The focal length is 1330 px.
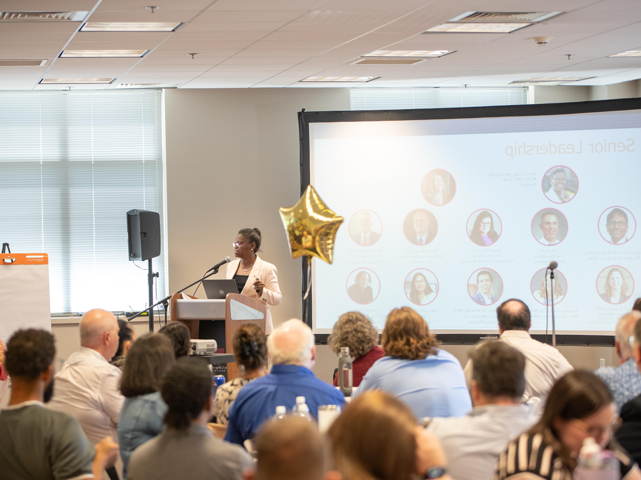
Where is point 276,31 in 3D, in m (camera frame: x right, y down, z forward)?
(-0.34, -1.60, 10.16)

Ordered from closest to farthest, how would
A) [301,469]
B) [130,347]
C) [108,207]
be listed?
[301,469]
[130,347]
[108,207]

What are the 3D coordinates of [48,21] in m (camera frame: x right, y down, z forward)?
(-1.88, -1.51, 9.18)

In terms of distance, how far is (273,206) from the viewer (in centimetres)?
1544

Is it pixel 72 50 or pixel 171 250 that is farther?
pixel 171 250

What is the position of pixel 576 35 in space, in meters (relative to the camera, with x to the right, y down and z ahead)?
(2.11, -1.69, 10.96)

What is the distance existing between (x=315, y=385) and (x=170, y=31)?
196 inches

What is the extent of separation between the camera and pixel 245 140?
15342 millimetres

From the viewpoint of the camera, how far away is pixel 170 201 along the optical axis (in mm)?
14989

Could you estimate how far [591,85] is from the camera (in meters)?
16.0

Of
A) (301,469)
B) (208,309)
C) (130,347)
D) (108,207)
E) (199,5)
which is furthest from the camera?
(108,207)

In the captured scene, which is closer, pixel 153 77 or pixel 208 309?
pixel 208 309

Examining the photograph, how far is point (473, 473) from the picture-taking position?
447 cm

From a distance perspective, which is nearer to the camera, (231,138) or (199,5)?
(199,5)

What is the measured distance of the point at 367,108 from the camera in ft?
52.7

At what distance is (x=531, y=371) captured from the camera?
23.5 ft

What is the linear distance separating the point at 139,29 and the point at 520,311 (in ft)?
12.1

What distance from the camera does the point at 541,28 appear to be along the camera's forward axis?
10464mm

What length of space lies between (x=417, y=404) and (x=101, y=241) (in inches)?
391

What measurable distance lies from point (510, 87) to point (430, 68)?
10.2ft

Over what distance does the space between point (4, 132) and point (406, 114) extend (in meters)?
4.63

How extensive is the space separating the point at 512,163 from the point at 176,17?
16.0 ft

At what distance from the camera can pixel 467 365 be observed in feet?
25.3
